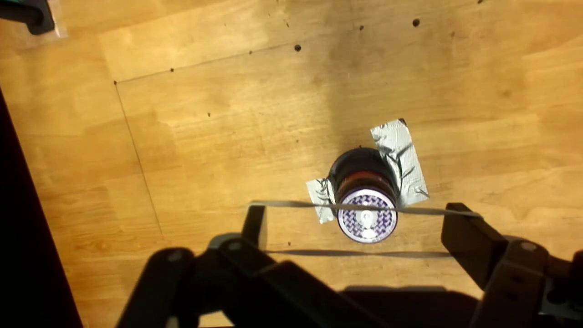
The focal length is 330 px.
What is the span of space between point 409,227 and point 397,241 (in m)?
0.028

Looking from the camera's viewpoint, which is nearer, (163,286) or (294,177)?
(163,286)

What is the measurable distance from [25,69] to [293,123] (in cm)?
46.0

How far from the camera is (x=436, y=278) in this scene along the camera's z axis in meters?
0.519

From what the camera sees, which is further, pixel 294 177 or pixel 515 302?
pixel 294 177

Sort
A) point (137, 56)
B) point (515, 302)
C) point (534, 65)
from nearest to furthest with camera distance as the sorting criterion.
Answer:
point (515, 302) < point (534, 65) < point (137, 56)

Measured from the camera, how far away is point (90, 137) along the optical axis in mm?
566

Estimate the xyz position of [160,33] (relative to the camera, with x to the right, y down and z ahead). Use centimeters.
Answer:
(-19.7, -19.7, 49.8)

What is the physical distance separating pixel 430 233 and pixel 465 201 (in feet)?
0.225

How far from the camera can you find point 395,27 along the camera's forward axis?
43.8cm

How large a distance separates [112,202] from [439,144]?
548mm

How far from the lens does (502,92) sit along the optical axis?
1.426 ft

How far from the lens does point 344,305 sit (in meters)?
0.077

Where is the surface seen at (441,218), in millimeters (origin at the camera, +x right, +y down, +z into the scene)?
(219, 77, 493)

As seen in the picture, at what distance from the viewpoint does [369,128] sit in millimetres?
477

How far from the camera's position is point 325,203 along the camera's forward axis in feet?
1.697

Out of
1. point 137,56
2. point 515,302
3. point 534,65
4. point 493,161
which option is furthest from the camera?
point 137,56

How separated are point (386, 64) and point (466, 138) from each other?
0.148 m

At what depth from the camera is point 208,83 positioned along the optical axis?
1.649 ft

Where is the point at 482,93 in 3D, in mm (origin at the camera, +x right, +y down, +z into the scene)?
(249, -96, 439)

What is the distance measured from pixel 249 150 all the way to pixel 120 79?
0.235m

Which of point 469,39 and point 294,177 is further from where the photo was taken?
point 294,177

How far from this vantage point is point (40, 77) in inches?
21.86
